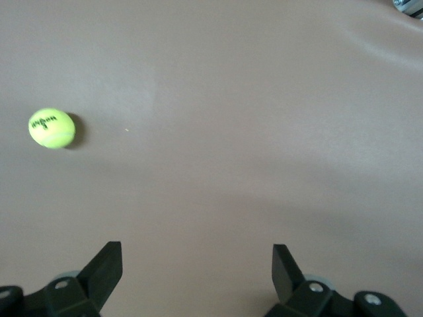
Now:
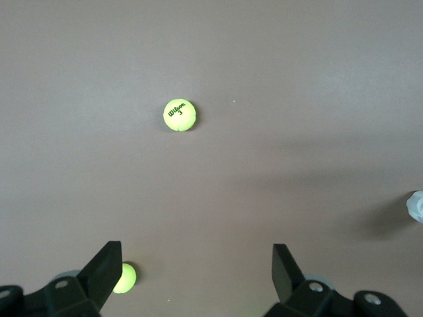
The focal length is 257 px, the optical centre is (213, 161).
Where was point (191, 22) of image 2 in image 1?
[98, 26]
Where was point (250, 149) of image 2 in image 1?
[134, 190]
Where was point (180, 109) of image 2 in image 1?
[45, 122]
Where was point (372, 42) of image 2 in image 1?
[298, 108]
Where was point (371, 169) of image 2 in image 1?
[267, 249]
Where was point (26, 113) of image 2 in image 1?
out of view
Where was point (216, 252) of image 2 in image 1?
hidden
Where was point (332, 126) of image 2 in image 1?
[233, 189]
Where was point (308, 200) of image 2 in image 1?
[188, 266]
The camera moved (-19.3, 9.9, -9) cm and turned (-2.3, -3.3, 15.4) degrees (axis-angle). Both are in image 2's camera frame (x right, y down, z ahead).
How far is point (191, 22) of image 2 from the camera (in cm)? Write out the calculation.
Match in image 1: (98, 26)
Lens distortion: small
Without the rotation = (98, 26) rotated by (2.3, 3.3, -15.4) degrees = (81, 50)
Disparity in x = 81 - 191 = -110 px
Pixels from centre = 81 - 213 = -132 px
Depth = (focal length * move right - pixels from centre * move ahead) / disparity = (257 * (-19.3) - (-132) * (-9)) / (-110) = (-4960.1 - 1188) / (-110) = -6148.1 / (-110) = 55.9 cm
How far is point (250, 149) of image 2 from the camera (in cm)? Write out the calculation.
Match in image 1: (134, 190)
Lens distortion: small
Without the rotation = (134, 190) rotated by (2.3, 3.3, -15.4) degrees = (159, 197)
Disparity in x = 159 - 250 = -91 px
Pixels from centre = 159 - 213 = -54 px
Depth = (focal length * move right - pixels from centre * move ahead) / disparity = (257 * (-19.3) - (-54) * (-9)) / (-91) = (-4960.1 - 486) / (-91) = -5446.1 / (-91) = 59.8 cm
